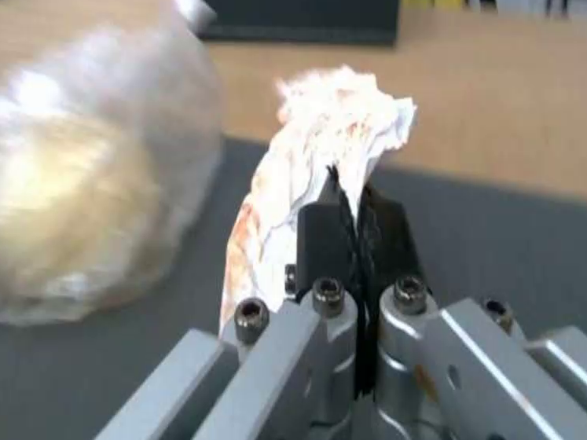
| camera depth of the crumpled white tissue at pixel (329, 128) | 14.2 cm. |
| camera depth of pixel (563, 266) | 17.2 cm. |
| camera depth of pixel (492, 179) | 21.8 cm. |
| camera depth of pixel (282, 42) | 35.1 cm. |
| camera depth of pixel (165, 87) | 16.4 cm. |
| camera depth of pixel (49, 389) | 14.5 cm. |
